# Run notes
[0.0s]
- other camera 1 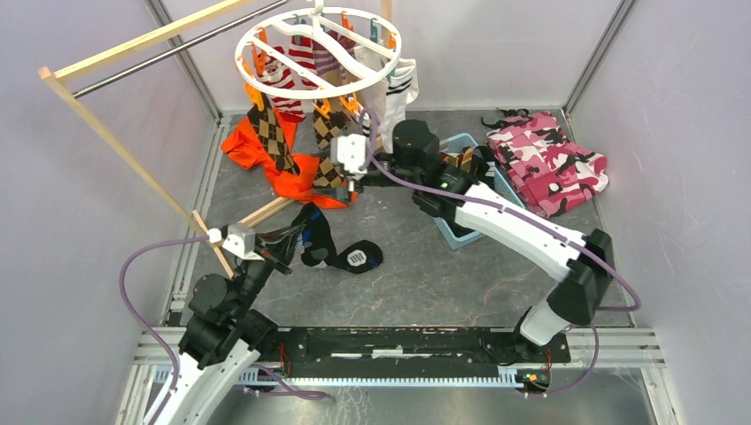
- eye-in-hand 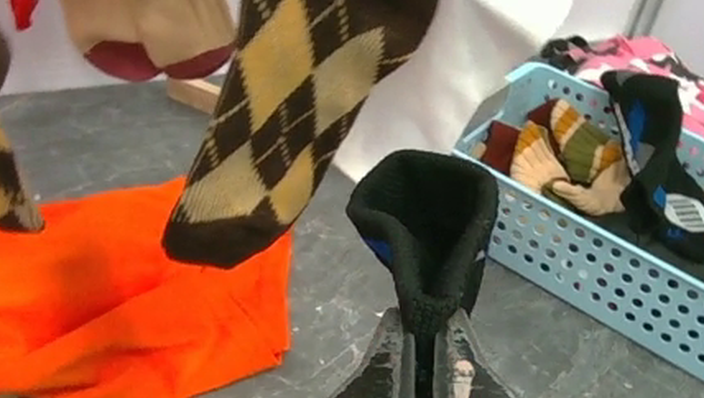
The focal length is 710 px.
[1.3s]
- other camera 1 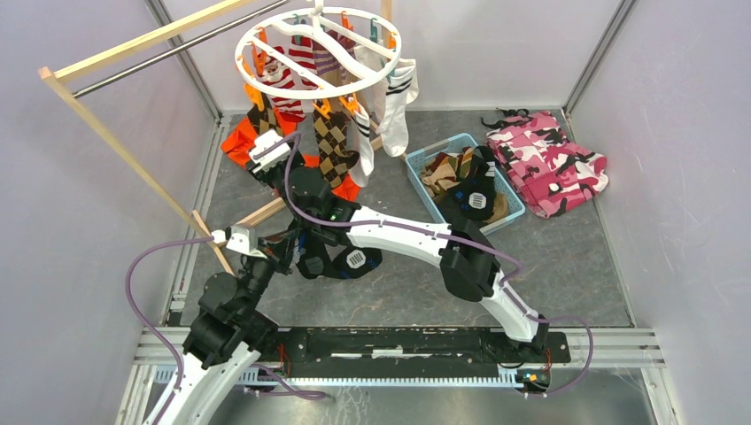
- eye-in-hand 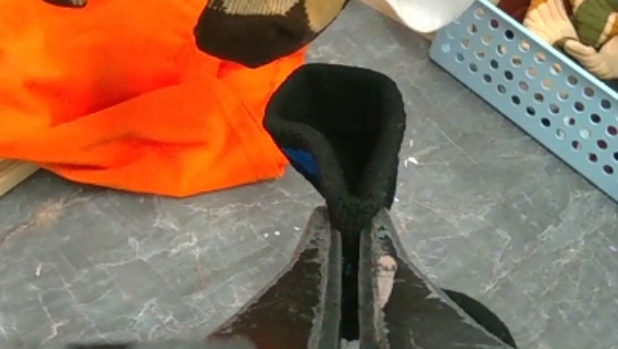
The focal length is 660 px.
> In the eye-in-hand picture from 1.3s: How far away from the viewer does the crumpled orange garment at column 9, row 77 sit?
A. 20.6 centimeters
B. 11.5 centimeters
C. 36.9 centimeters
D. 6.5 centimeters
C. 36.9 centimeters
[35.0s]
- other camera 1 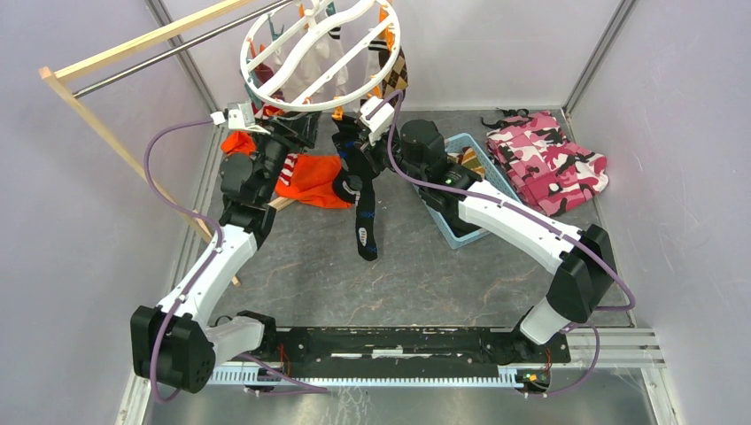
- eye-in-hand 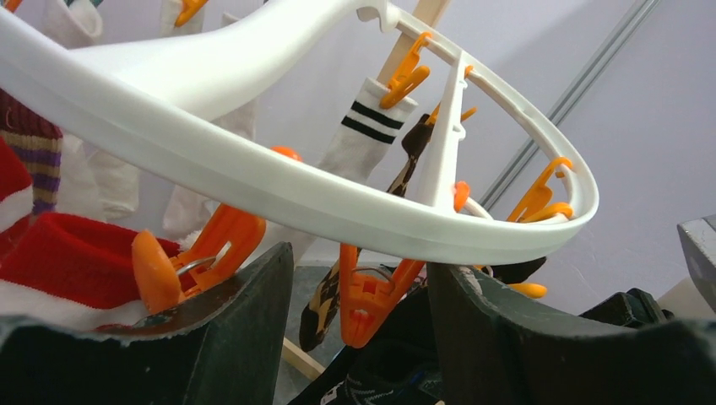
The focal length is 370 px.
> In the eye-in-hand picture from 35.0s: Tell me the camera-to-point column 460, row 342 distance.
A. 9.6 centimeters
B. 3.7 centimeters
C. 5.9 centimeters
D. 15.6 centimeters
A. 9.6 centimeters
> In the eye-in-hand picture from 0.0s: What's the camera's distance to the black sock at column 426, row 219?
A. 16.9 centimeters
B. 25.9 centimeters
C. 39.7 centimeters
A. 16.9 centimeters
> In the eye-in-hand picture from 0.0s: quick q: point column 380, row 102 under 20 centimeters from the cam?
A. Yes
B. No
B. No
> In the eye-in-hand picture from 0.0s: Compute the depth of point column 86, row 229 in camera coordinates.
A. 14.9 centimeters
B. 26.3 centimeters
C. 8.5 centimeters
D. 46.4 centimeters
D. 46.4 centimeters
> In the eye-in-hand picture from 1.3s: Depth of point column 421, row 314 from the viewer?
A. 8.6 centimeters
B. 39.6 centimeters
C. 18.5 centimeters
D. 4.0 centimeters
A. 8.6 centimeters
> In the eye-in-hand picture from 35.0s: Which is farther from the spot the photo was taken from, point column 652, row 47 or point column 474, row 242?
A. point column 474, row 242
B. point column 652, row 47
B. point column 652, row 47
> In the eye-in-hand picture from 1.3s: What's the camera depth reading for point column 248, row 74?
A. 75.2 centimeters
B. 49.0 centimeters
B. 49.0 centimeters
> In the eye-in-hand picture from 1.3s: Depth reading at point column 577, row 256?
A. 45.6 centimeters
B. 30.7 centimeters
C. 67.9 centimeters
A. 45.6 centimeters
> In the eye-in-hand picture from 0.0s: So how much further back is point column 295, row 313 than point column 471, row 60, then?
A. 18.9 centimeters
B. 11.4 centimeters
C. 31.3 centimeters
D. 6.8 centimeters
A. 18.9 centimeters
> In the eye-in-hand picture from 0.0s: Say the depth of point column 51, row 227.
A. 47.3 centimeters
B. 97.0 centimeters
A. 47.3 centimeters
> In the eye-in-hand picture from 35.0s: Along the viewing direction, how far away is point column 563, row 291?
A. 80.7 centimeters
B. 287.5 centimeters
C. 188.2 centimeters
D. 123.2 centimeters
A. 80.7 centimeters
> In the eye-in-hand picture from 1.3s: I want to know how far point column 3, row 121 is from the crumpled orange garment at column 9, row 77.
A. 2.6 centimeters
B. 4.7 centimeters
A. 2.6 centimeters
